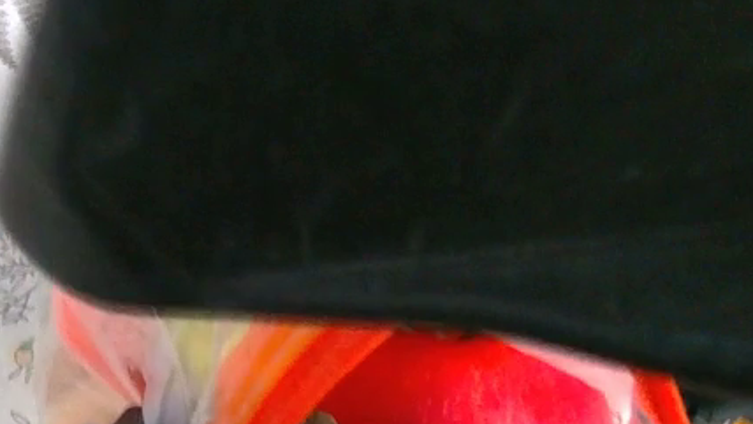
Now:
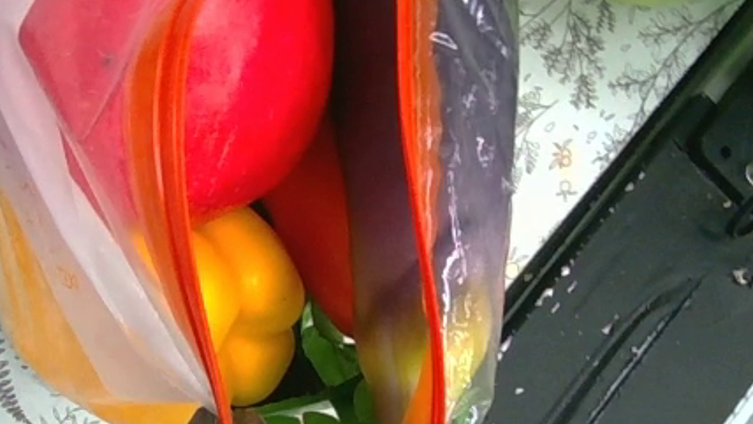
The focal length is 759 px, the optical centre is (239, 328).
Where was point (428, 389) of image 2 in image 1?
out of view
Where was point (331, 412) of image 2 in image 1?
out of view
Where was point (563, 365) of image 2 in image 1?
out of view
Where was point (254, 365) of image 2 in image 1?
out of view
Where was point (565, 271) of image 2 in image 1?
out of view
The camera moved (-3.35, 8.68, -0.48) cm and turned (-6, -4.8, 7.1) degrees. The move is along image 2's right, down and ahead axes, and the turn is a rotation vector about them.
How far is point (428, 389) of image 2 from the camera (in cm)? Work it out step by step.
Match in image 1: out of view, so can't triangulate
Estimated depth: about 14.0 cm
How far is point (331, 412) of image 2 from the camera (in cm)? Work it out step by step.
Match in image 1: out of view, so can't triangulate
Estimated depth: about 17.9 cm
